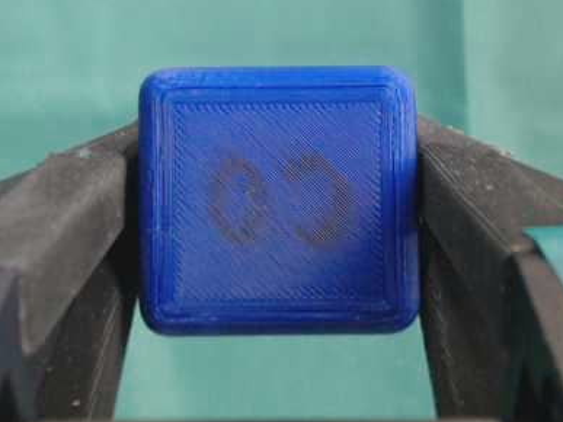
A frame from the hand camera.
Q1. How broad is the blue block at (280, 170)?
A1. 1.6 inches or so.

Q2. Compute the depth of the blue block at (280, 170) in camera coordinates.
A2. About 5.6 inches from the camera.

